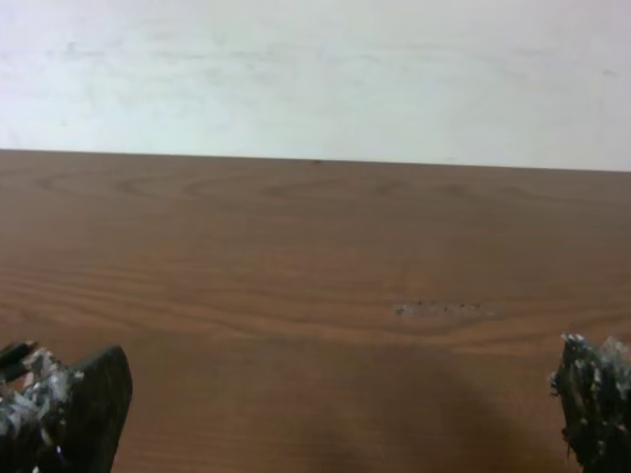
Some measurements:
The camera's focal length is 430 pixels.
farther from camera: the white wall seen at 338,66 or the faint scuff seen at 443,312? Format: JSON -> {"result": "white wall"}
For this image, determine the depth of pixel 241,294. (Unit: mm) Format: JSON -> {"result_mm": 369}
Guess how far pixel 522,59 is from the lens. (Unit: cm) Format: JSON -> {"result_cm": 51.0}
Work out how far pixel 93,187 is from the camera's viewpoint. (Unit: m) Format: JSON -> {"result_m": 0.552}
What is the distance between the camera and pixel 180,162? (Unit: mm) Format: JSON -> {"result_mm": 613}
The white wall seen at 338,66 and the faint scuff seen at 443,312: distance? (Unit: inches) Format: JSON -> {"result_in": 13.7}
